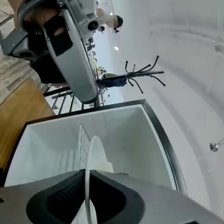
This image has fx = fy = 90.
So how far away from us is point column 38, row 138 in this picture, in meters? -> 0.333
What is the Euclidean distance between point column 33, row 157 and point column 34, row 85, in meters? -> 0.460
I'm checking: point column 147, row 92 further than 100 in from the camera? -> yes
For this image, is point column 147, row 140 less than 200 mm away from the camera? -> no
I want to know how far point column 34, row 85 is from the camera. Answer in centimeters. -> 48.1
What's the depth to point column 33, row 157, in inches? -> 11.0
